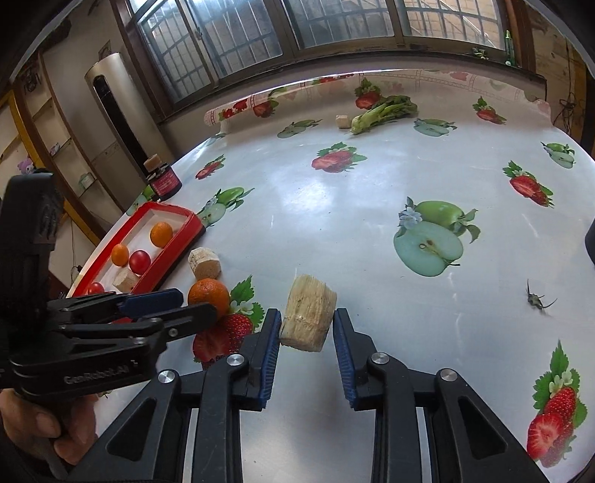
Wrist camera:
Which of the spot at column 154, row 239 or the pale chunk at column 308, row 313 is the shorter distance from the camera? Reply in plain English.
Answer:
The pale chunk at column 308, row 313 is nearer the lens.
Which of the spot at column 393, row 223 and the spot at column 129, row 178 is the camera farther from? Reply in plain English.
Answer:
The spot at column 129, row 178 sits farther back.
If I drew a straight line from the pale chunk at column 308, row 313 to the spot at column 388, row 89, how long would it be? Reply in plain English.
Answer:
Around 508 mm, point to point.
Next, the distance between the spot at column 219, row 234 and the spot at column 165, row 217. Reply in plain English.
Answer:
~153 mm
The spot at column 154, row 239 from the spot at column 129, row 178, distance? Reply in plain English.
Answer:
It's about 2077 mm.
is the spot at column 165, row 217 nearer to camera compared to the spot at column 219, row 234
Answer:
No.
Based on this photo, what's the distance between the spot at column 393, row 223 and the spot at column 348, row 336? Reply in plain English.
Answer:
137 mm or so.
